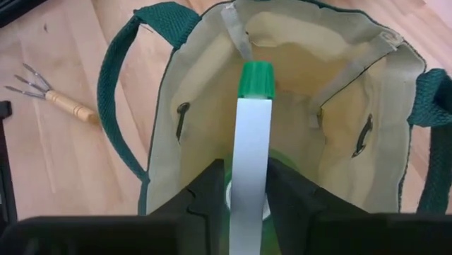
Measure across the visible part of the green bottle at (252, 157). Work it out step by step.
Actual span ≈ 1.4 cm
Edges: (232, 156), (267, 159)
Span in pixels = √((267 − 232)² + (159 − 156)²) = 35 px
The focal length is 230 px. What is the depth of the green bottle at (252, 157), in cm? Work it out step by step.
Distance = focal length × actual span ÷ span in pixels = 230 × 1.4 ÷ 35 = 9.2 cm
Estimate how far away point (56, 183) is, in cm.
30.0
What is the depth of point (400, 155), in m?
0.105
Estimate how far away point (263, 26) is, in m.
0.146
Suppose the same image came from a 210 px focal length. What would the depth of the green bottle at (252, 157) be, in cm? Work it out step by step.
Distance = focal length × actual span ÷ span in pixels = 210 × 1.4 ÷ 35 = 8.4 cm
